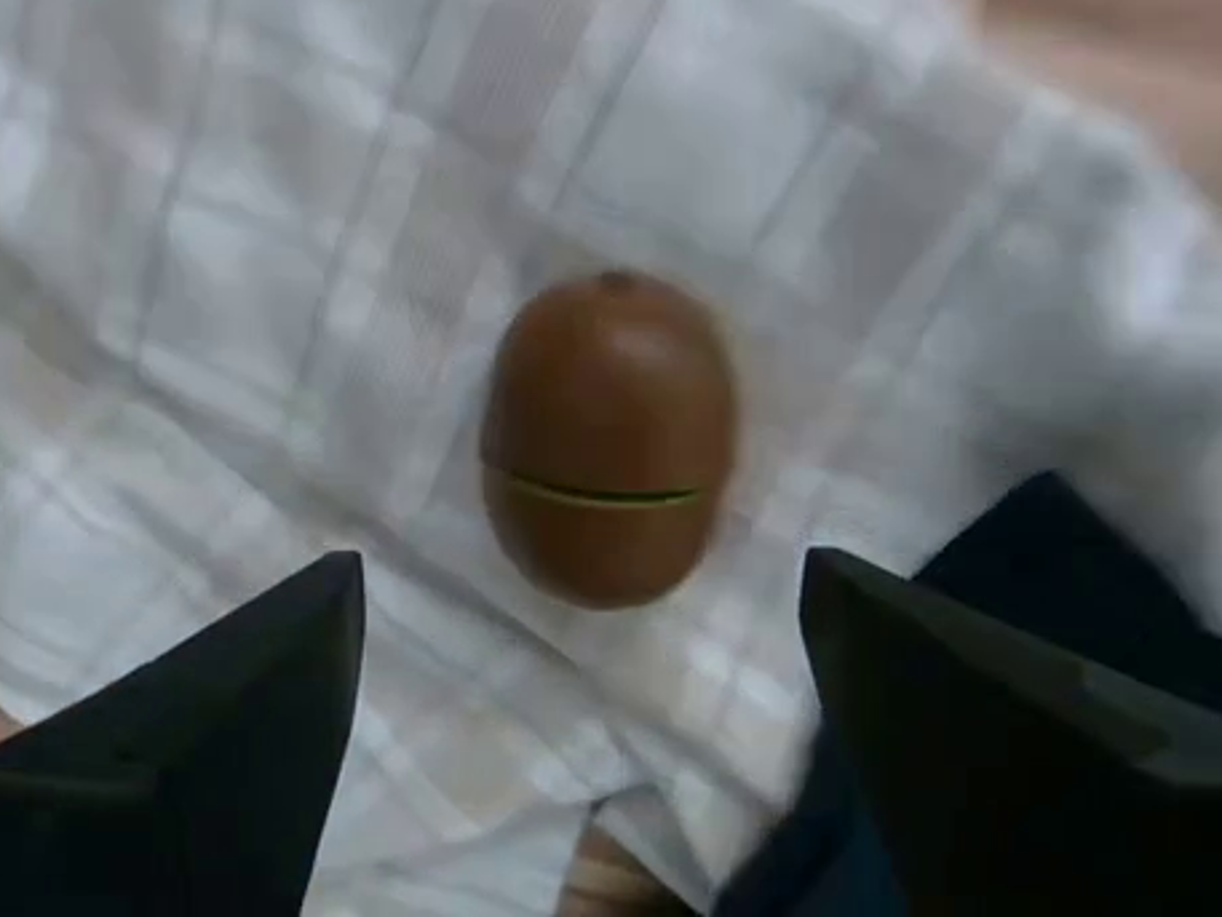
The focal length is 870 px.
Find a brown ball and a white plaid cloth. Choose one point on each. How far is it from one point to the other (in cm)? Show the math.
Brown ball: at (611, 421), depth: about 15.3 cm
White plaid cloth: at (110, 223), depth: about 18.8 cm
Offset in the image plane: about 11.4 cm
Depth offset = 18.8 - 15.3 = 3.5 cm
Total distance = sqrt(offset in the image plane^2 + depth offset^2) = sqrt(11.4^2 + 3.5^2) = 11.9 cm
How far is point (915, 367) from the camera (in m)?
0.181
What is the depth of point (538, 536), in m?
0.163
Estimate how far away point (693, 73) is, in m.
0.167
